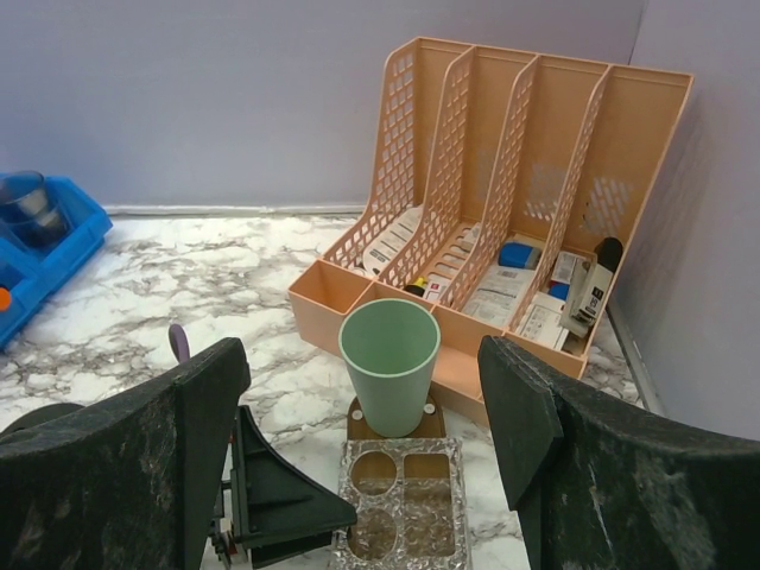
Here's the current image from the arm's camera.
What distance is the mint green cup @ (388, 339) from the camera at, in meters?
0.457 m

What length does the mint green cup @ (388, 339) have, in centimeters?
12.8 cm

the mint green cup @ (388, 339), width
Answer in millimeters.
80 mm

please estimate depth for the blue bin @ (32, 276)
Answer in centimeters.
63.2 cm

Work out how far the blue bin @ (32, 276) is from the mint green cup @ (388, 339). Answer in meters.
0.519 m

